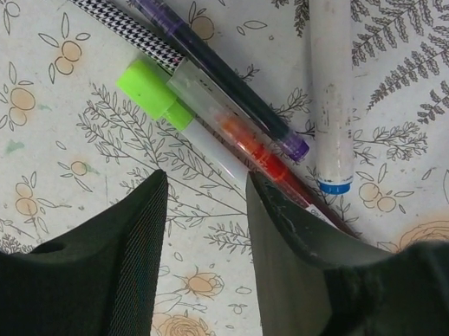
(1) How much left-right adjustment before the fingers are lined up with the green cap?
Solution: 28 millimetres to the left
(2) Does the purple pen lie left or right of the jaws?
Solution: Right
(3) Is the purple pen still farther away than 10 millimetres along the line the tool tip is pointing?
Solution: Yep
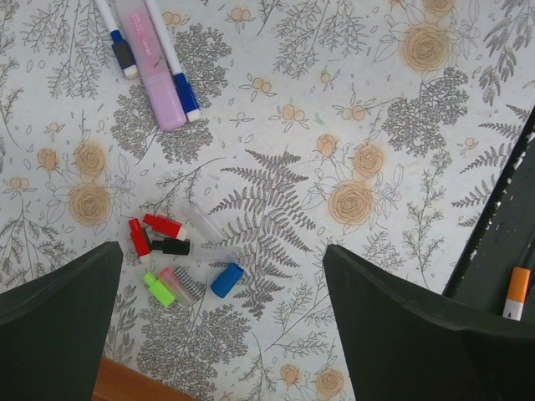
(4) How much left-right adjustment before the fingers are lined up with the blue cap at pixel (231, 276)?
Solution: 4 millimetres to the right
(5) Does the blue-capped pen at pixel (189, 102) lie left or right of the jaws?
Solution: Left
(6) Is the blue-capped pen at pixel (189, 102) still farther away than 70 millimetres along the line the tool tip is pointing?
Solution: Yep
